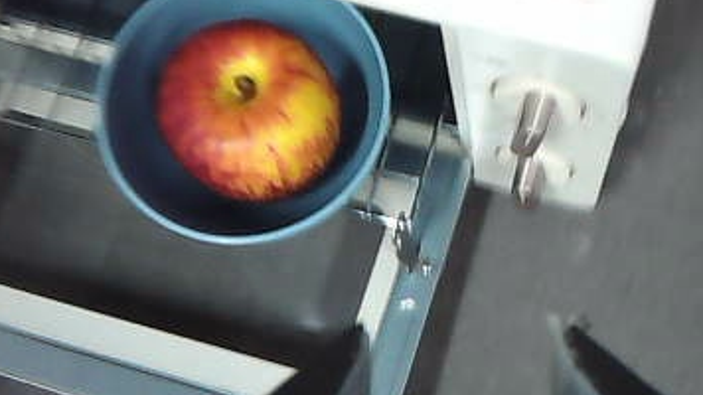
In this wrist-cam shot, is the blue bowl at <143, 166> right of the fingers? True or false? false
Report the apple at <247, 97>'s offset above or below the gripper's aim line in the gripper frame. 2.7 cm down
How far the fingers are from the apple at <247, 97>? 24.4 cm
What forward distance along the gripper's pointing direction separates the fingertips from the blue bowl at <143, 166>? 22.8 cm
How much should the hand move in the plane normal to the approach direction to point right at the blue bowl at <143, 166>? 13.3 cm left and 5.7 cm down
